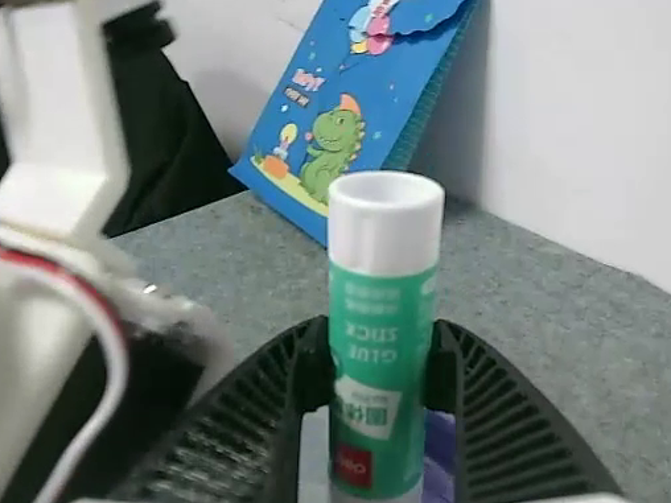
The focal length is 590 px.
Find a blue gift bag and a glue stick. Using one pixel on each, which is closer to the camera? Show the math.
Blue gift bag: pixel (352, 103), depth ≈ 57.2 cm
Glue stick: pixel (383, 242), depth ≈ 10.5 cm
Compare the depths: 10.5 < 57.2
Closer: glue stick
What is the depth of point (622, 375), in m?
0.391
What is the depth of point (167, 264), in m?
0.522
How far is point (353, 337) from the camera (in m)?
0.114
